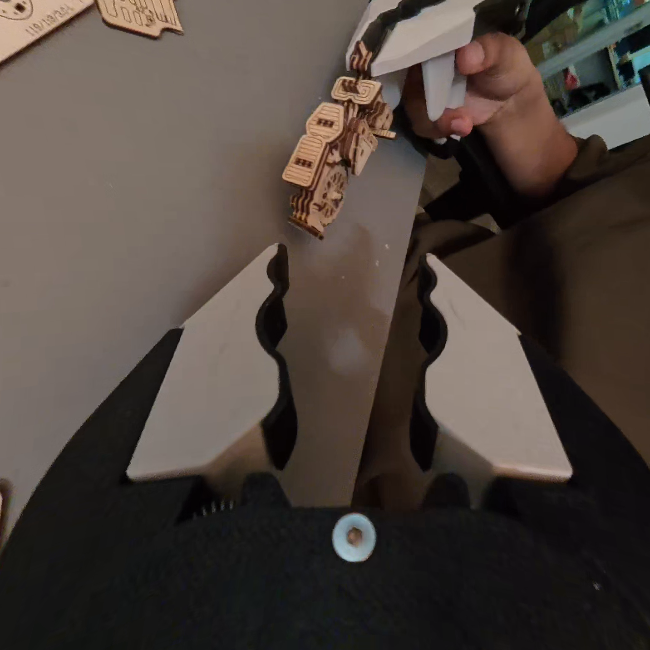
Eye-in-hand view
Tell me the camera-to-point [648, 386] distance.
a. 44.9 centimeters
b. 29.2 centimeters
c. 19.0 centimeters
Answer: c.
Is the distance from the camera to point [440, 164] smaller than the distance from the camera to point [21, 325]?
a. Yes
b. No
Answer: b.
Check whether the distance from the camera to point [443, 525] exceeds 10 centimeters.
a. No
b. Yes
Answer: a.
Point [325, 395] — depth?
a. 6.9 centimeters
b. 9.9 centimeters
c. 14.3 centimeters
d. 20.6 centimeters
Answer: d.
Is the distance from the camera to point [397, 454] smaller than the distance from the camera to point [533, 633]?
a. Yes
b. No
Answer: b.
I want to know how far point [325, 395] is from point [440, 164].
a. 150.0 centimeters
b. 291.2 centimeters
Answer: a.
